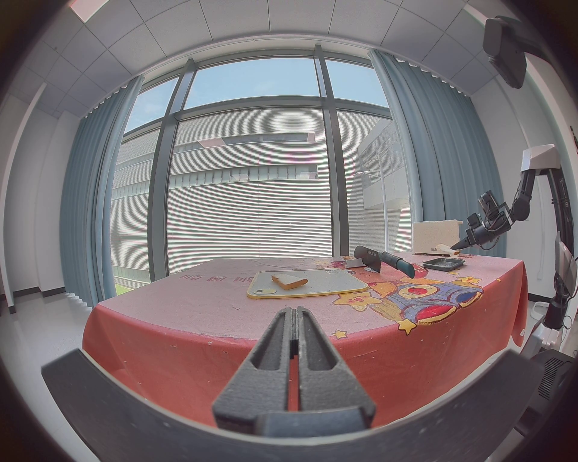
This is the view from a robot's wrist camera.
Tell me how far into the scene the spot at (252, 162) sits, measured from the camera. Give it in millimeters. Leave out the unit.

1218

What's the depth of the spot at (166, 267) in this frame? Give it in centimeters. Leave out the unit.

116.8

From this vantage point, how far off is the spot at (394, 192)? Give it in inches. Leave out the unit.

47.4

